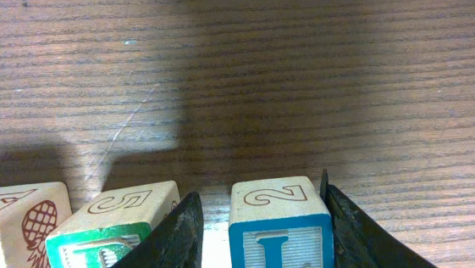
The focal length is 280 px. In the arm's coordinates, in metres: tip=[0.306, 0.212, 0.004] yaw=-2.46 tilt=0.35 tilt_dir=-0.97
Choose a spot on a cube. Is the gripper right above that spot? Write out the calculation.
Cube: pixel (280, 226)
Going straight down, the gripper lands at: (255, 215)
Offset right in the picture ≈ 0.006 m
Offset up in the picture ≈ 0.006 m (measured in the arm's xy plane; from this camera angle, the point appears below the landing spot)
Picture right, in the arm's axes = (cos(yaw), sin(yaw)) = (cos(-2.46), sin(-2.46)) = (-0.777, -0.630)
Picture up, in the arm's axes = (-sin(yaw), cos(yaw)) = (0.630, -0.777)
Move = offset right · picture right + offset up · picture up = 0.006 · (-0.777, -0.630) + 0.006 · (0.630, -0.777) = (-0.001, -0.008) m
Goal = tip + move = (0.306, 0.212) + (-0.001, -0.008) = (0.305, 0.204) m
Length of the move = √((-0.001)² + (-0.008)²) = 0.008 m
Lined up (within 0.02 m)? 0.008 < 0.02, so yes
